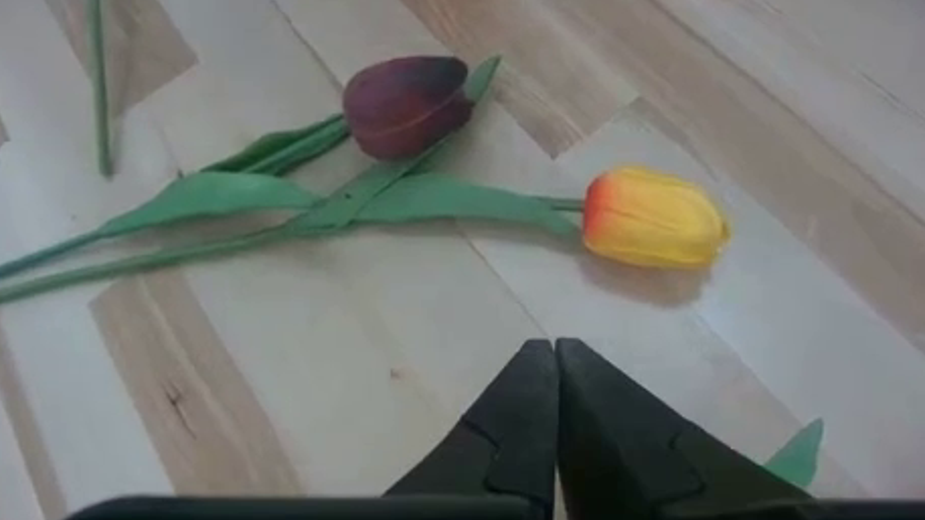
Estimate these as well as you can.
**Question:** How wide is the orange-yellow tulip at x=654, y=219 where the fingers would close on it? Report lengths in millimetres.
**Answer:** 29mm

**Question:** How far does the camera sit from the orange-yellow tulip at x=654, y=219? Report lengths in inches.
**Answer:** 8.0in

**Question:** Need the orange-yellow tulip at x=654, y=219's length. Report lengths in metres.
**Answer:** 0.046m

